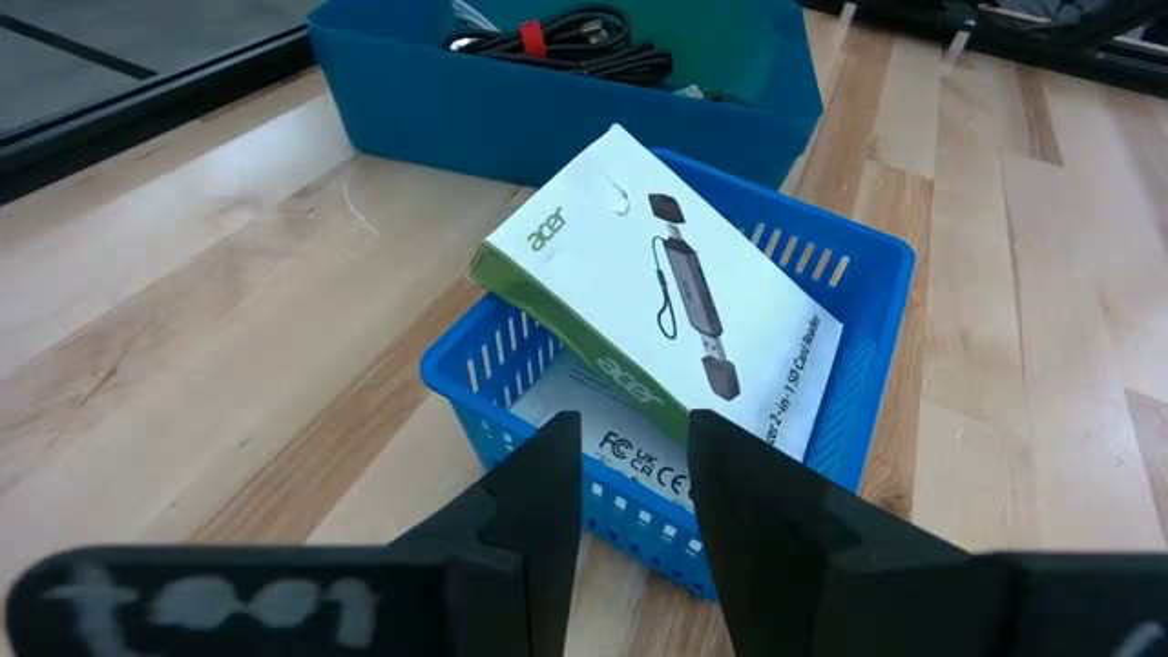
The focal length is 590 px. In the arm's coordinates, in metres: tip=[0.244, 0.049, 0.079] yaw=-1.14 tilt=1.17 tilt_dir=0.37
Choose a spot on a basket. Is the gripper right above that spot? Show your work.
Basket: at (845, 261)
Where the gripper would land: (580, 624)
Offset right in the image: about 0.096 m
Offset up in the image: about 0.121 m
Image right, in the arm's axes = (cos(yaw), sin(yaw)) = (cos(-1.14), sin(-1.14)) = (0.418, -0.909)
Image up, in the arm's axes = (-sin(yaw), cos(yaw)) = (0.909, 0.418)
Move = offset right * image right + offset up * image up = 0.096 * (0.418, -0.909) + 0.121 * (0.909, 0.418) = (0.150, -0.037) m
New position = tip + move = (0.244, 0.049) + (0.150, -0.037) = (0.394, 0.012) m
Length of the move = sqrt(0.150^2 + (-0.037)^2) = 0.154 m
Lined up (within 0.02 m)? 0.154 >= 0.02, so no
